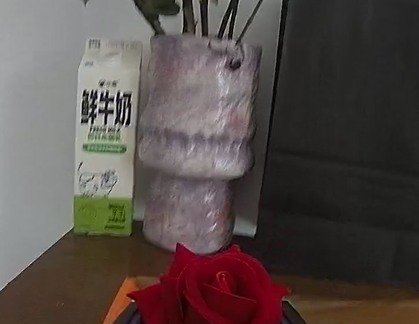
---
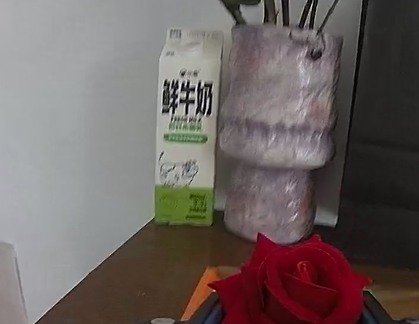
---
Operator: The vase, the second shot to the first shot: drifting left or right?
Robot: left
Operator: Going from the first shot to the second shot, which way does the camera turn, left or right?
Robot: left
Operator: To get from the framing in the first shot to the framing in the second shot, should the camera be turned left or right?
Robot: left
